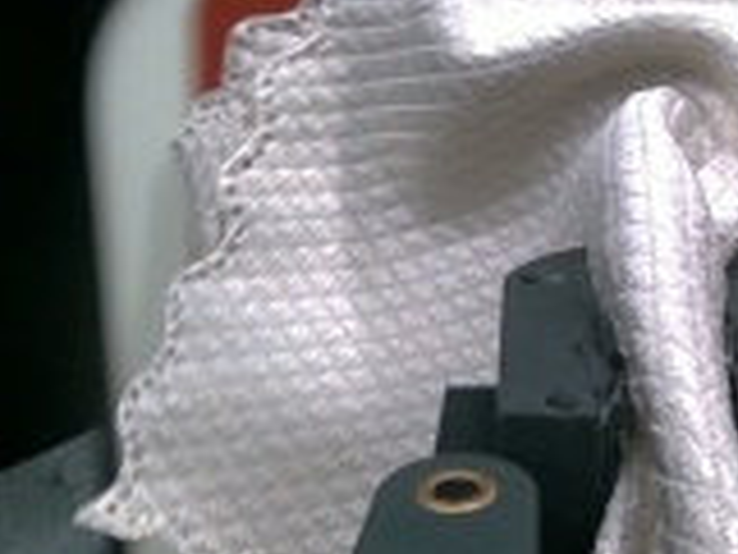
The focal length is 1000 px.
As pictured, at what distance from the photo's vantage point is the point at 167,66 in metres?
0.134

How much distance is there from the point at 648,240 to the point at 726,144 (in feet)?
0.058

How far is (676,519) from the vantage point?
72 mm

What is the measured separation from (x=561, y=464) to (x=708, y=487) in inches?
0.44

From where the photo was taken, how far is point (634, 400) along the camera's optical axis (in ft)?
0.258

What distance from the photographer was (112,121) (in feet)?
0.445

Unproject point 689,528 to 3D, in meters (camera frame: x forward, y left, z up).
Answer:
(0.071, -0.024, -0.019)

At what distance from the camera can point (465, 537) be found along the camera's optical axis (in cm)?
6.5

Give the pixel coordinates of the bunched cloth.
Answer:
(625, 121)

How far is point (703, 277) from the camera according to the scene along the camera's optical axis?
84 mm

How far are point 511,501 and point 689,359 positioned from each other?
0.069 feet

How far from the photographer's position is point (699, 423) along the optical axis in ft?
0.245

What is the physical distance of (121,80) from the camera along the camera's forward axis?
0.451 feet

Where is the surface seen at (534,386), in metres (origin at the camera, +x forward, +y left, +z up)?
(0.077, -0.013, -0.009)
